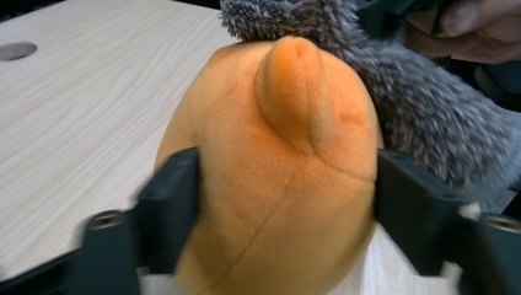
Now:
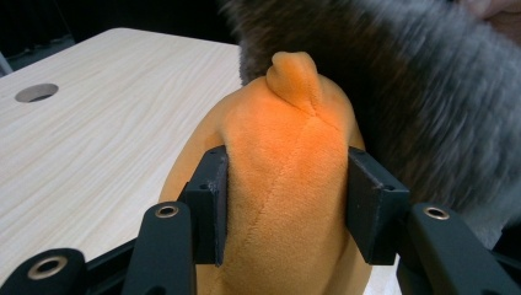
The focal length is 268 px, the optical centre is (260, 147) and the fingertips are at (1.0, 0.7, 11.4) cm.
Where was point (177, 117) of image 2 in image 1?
[171, 84]
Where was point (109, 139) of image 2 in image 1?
[95, 104]
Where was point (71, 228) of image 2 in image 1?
[50, 198]
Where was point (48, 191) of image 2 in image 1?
[23, 157]
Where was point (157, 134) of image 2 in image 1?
[149, 101]
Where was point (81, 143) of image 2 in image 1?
[63, 107]
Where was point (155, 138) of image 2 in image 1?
[147, 105]
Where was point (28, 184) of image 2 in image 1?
[0, 150]
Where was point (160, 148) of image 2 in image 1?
[152, 115]
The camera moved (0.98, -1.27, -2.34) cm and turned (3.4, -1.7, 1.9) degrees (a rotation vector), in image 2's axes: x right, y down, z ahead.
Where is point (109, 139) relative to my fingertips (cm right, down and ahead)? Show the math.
Match in image 1: (95, 104)
Lens distortion: small
Corrected for the turn = (95, 104) rotated by (-3.4, 1.7, -1.9) degrees = (106, 126)
Disparity in y = 126 − 139 = -13 px
Pixels from centre = 126 − 147 = -21 px
Depth = (focal length × move down − pixels from centre × move ahead) / disparity = (268 × (-1.27) − (-21) × (-2.34)) / (-13) = (-340.36 − 49.14) / (-13) = -389.5 / (-13) = 30.0 cm
Right of the camera ≈ -17.1 cm
Down from the camera ≈ -0.9 cm
Offset = (right, down, depth) − fingertips = (-17.1, -0.9, 30.0) − (1.0, 0.7, 11.4) = (-18.1, -1.6, 18.6) cm
Between the fingers? no
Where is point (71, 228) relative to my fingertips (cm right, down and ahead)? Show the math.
Match in image 1: (50, 198)
Lens distortion: small
Corrected for the turn = (50, 198) rotated by (-3.4, 1.7, -1.9) degrees = (62, 220)
Disparity in x = 62 − 71 = -9 px, too small to triangulate
Depth by eye ≈ 21.5 cm
Right of the camera = (x − centre x) × depth / focal length = (71 − 260) × 21.5 / 268 = -15.2 cm
Down from the camera = (y − centre y) × depth / focal length = (228 − 147) × 21.5 / 268 = 6.5 cm
Offset = (right, down, depth) − fingertips = (-15.2, 6.5, 21.5) − (1.0, 0.7, 11.4) = (-16.2, 5.8, 10.1) cm
Between the fingers? no
